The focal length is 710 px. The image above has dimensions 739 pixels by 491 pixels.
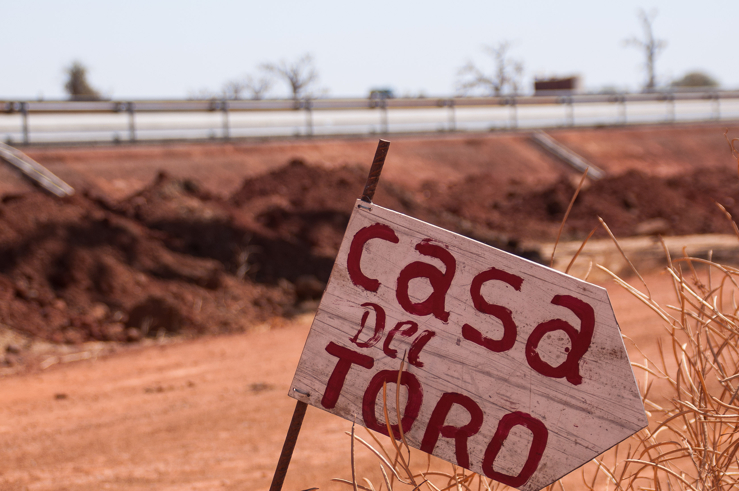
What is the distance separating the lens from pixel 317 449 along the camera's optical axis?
18.0 ft

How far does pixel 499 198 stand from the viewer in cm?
1993

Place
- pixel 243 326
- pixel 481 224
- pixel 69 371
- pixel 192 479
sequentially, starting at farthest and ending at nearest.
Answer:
pixel 481 224, pixel 243 326, pixel 69 371, pixel 192 479

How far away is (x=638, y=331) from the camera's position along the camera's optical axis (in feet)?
28.2

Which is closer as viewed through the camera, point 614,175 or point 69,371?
point 69,371

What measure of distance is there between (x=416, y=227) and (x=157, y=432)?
4.42 metres

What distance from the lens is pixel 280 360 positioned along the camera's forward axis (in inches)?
330

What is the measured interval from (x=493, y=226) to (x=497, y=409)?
617 inches

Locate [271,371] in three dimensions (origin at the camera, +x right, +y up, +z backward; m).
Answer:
(-1.07, -1.38, -7.90)

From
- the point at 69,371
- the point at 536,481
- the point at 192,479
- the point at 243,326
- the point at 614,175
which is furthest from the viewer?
the point at 614,175

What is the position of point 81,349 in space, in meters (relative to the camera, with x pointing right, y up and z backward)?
(-3.68, -1.33, -9.24)

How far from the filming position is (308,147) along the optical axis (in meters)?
20.9

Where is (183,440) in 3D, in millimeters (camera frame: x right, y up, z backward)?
(-1493, -1564, -5809)

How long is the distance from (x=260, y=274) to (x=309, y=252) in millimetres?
1222

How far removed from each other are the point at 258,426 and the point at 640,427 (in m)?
4.38

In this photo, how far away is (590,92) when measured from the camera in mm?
31155

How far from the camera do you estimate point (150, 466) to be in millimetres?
5249

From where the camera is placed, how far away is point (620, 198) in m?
19.5

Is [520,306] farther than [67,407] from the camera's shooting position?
No

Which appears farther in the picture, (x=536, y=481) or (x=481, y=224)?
(x=481, y=224)

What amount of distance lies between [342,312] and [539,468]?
0.81m

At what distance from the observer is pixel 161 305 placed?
10216 millimetres

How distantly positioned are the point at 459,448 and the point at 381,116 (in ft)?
74.3
